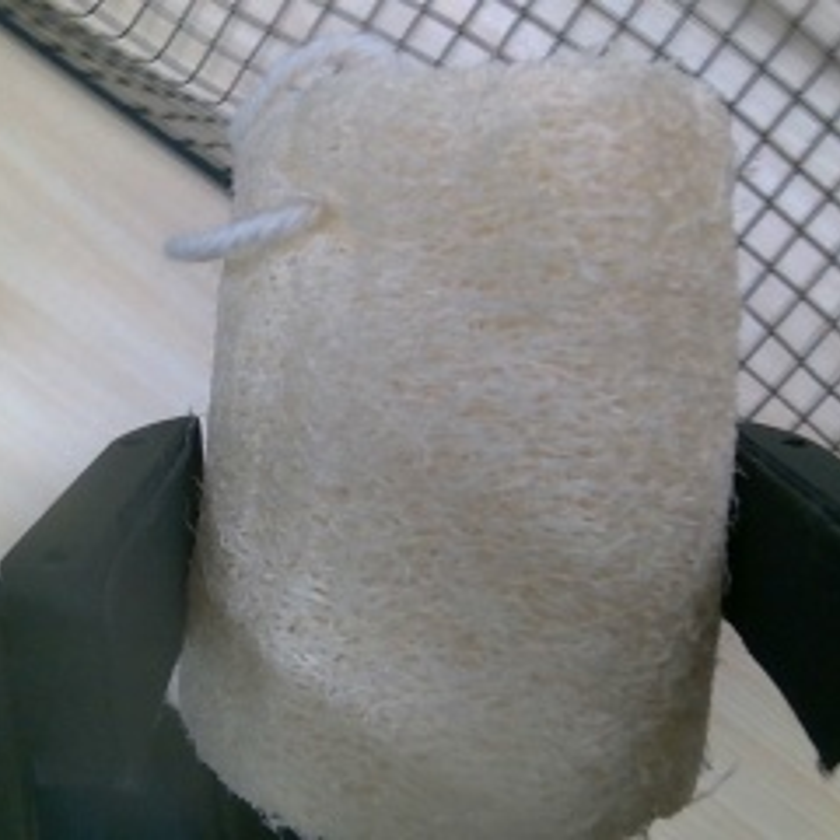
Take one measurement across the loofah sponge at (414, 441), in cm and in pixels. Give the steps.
Real size ~ 4.8 cm
Opposite edges: (208, 441), (733, 441)
Apparent size = 733 - 208 = 525 px
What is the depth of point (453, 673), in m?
0.063
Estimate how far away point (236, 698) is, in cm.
6.9
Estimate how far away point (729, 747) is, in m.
0.265
